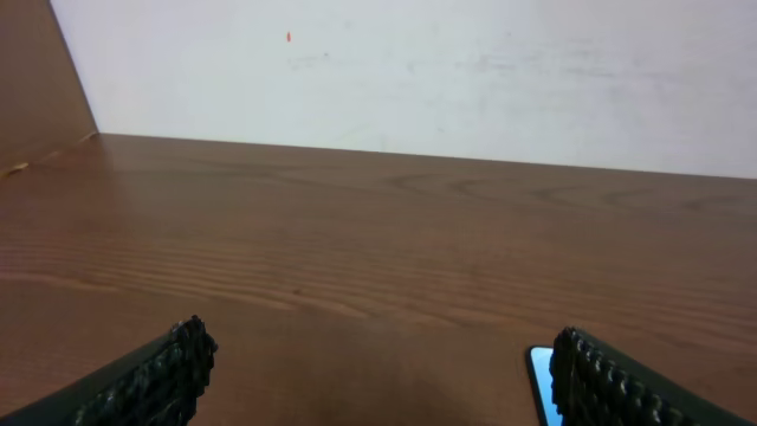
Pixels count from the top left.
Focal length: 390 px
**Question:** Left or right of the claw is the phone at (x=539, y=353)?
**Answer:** Hmm, right.

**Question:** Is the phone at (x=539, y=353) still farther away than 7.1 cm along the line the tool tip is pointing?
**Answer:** Yes.

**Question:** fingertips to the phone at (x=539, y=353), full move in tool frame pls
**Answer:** It's 12.0 cm to the right, 15.0 cm down and 14.3 cm forward.

